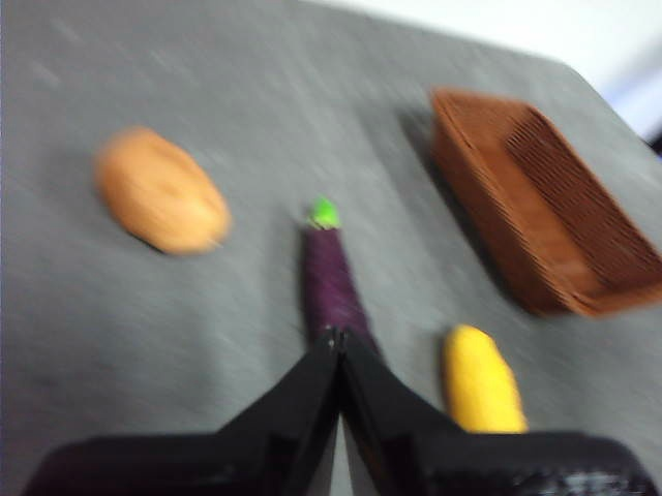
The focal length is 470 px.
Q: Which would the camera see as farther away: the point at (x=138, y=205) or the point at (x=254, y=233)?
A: point at (x=254, y=233)
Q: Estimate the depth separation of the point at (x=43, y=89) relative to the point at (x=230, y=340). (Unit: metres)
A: 0.069
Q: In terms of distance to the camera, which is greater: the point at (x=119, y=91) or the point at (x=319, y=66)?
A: point at (x=319, y=66)
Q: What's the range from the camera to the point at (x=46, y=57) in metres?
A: 0.393
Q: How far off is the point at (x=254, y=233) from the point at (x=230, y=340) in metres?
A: 0.098
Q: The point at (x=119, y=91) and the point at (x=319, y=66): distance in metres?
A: 0.252
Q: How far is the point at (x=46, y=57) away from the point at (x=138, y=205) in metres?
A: 0.210
